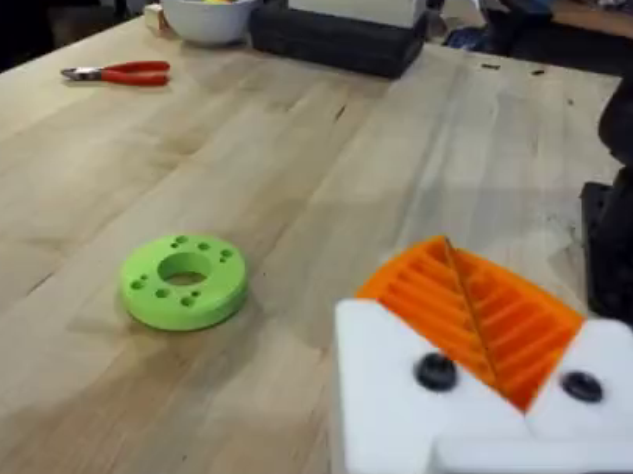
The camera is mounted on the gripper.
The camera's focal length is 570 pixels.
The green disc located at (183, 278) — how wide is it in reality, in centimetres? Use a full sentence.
The width across the green disc located at (183, 278) works out to 8.4 centimetres.
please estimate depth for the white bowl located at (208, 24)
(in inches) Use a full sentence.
The distance between the lens and the white bowl located at (208, 24) is 31.8 inches.
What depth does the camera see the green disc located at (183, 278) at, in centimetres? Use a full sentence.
In camera coordinates, the green disc located at (183, 278) has a depth of 41.8 centimetres.
